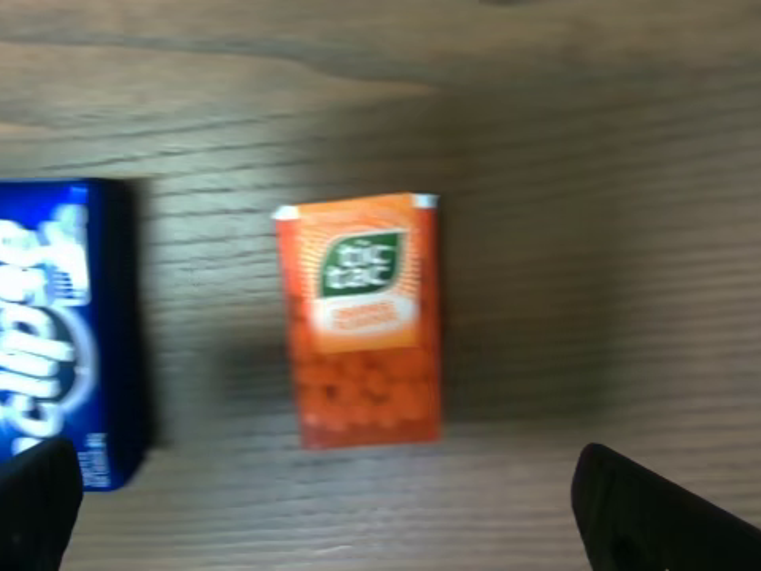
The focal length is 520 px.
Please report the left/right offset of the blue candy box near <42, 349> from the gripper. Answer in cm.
left by 6.6 cm
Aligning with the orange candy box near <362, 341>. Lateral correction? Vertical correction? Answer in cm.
right by 0.9 cm, up by 0.5 cm
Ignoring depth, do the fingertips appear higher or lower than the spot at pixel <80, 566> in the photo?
higher
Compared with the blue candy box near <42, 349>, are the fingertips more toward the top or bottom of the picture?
bottom
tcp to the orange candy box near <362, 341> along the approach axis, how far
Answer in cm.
3.9 cm
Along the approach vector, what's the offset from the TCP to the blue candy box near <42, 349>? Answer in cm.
2.6 cm
